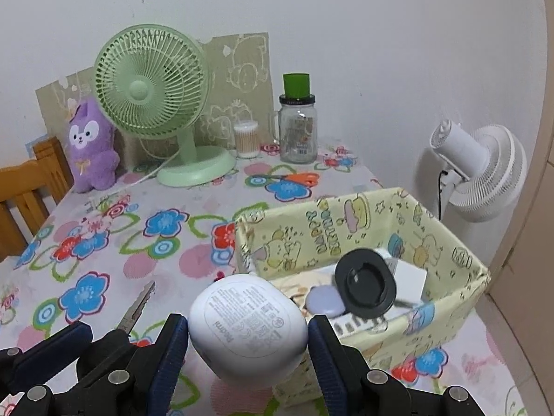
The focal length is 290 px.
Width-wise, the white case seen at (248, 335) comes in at 5.0 cm.
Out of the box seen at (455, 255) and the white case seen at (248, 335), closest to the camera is the white case.
